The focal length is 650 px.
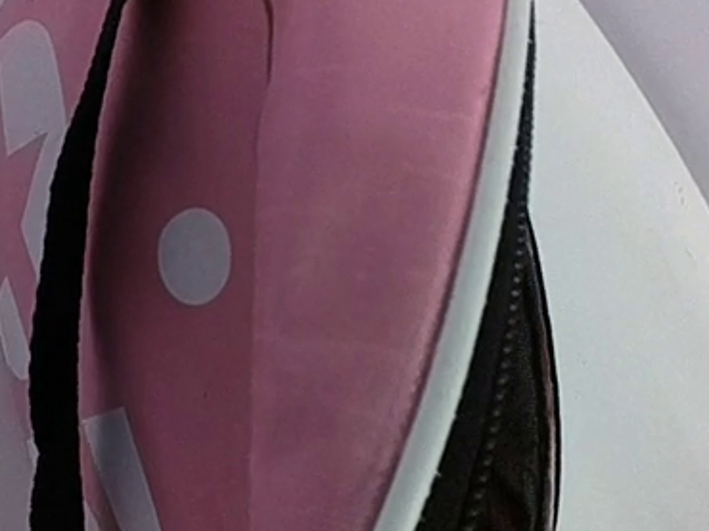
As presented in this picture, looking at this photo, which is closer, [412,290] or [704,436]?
[412,290]

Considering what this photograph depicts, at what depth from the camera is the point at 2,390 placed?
20.1cm

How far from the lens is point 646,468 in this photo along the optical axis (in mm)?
393

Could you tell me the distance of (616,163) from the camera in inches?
19.20

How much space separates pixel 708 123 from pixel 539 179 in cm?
28.8

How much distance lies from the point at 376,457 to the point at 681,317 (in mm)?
491

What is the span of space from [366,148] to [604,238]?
1.341 feet

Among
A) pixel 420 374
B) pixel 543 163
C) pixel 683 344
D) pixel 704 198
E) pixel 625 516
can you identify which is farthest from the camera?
pixel 704 198

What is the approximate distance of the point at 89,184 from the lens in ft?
0.366

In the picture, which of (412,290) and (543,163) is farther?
(543,163)

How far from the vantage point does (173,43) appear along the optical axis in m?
0.101

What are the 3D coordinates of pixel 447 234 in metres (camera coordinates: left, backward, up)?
(-0.009, -0.066, 0.003)

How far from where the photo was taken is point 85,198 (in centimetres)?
11.2

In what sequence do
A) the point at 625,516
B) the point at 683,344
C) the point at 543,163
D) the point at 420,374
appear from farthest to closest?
the point at 683,344
the point at 543,163
the point at 625,516
the point at 420,374

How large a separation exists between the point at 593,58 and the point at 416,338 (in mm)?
545

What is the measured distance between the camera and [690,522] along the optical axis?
41.0 centimetres

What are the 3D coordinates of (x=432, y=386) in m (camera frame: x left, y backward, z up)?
(-0.008, -0.062, -0.012)

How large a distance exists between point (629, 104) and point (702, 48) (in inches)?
4.09

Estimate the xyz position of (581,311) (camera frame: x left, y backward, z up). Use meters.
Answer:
(-0.144, -0.398, -0.028)

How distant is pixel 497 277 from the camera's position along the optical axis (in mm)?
66

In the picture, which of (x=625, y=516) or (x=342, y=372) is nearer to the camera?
(x=342, y=372)

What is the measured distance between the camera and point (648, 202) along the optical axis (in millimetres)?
501
